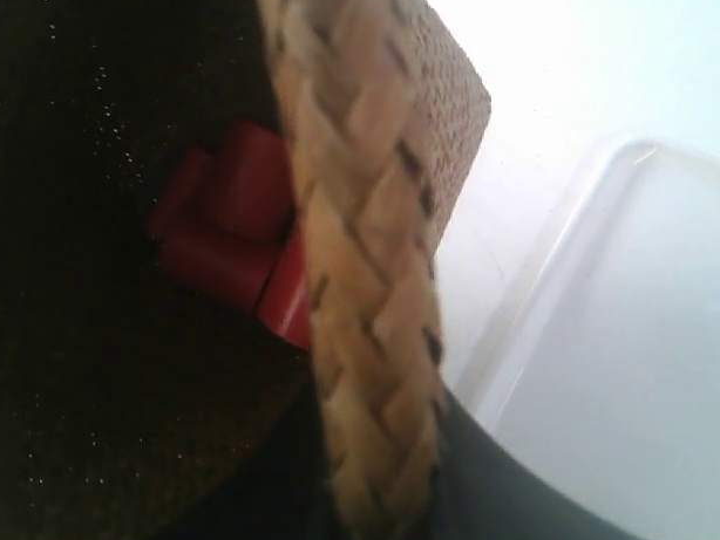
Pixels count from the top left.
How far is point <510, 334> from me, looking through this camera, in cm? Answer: 35.3 cm.
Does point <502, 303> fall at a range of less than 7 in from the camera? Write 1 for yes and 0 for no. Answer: 0
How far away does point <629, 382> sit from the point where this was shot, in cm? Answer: 33.9 cm.
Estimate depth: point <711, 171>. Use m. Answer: 0.372 m.
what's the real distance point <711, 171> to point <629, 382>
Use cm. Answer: 15.0 cm.
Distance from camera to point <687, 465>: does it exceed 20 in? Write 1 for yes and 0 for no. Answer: 0
